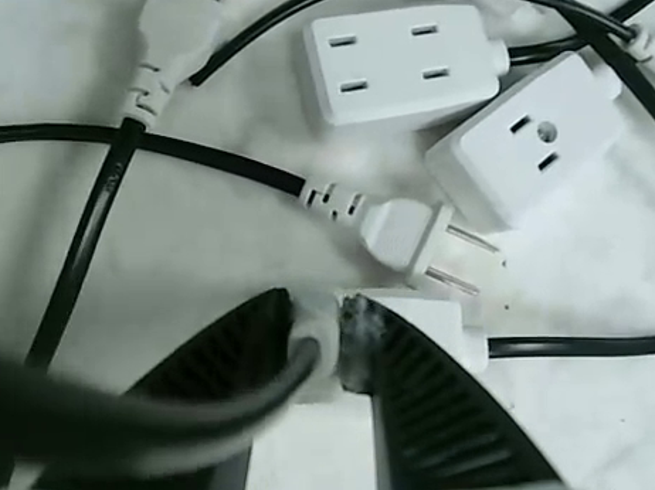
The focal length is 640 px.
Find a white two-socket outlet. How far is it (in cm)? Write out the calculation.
Pixel: (404, 65)
Edge pixels: (401, 7), (416, 127)
Span in the image = sqrt((416 - 401)^2 + (127 - 7)^2) = 121 px
True span ≈ 3.2 cm
Depth = focal length * true span / span in the image = 640 * 3.2 / 121 = 16.9 cm
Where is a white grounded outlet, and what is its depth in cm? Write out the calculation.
Pixel: (539, 140)
Edge pixels: (451, 202), (600, 92)
Span in the image = sqrt((600 - 451)^2 + (202 - 92)^2) = 185 px
True span ≈ 5.2 cm
Depth = focal length * true span / span in the image = 640 * 5.2 / 185 = 18.0 cm
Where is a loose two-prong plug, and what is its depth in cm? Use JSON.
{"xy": [426, 240], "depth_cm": 17.6}
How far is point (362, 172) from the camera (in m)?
0.181
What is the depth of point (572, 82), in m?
0.181
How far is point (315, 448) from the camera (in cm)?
16.8
